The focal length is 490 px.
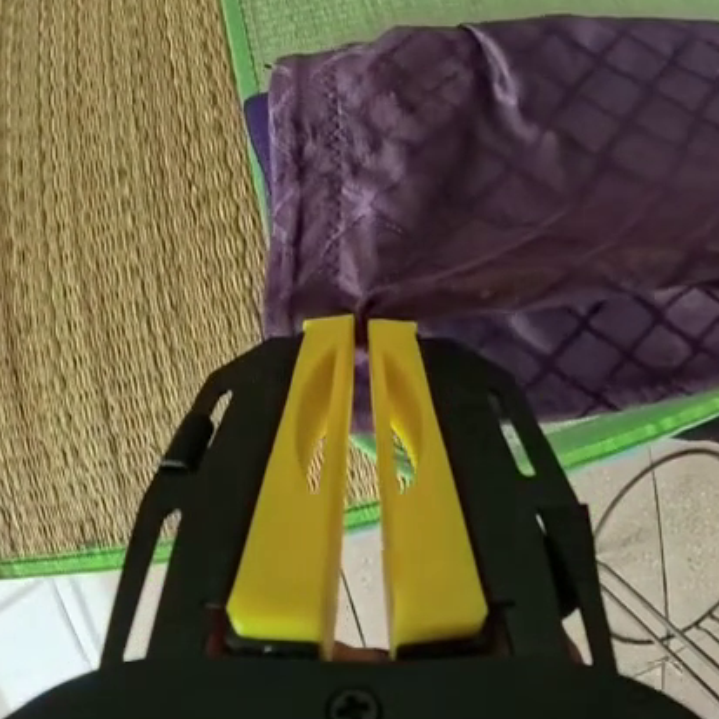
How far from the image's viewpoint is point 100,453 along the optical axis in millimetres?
378

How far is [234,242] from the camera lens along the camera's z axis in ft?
1.263

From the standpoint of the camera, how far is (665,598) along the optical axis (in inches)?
46.15

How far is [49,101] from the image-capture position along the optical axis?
38.3 cm

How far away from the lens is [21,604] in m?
1.159

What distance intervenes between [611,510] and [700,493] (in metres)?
0.306

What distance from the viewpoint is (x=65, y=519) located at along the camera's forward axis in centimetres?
37.3

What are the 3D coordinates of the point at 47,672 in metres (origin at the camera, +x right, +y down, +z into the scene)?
(-0.970, 0.993, 1.166)

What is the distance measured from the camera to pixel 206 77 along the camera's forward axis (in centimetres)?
38.5

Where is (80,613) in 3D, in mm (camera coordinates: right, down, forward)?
(-787, 729, 1154)

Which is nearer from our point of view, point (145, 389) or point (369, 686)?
point (369, 686)

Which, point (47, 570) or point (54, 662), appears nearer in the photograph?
point (47, 570)

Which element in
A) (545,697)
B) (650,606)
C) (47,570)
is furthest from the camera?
(650,606)

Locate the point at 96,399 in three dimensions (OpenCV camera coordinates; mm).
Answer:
(-222, 35, 379)

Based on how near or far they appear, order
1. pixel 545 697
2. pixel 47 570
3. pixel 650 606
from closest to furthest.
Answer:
pixel 545 697 < pixel 47 570 < pixel 650 606

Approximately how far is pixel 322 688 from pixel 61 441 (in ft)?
1.362

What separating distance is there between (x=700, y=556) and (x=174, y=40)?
1672mm

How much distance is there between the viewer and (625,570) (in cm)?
116.3

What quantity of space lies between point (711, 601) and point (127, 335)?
5.553 feet

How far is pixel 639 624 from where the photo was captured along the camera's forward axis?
1.139 meters

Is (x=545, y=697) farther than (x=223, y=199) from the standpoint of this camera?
No

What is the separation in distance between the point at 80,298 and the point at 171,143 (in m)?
0.156

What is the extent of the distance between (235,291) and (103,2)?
0.354 meters
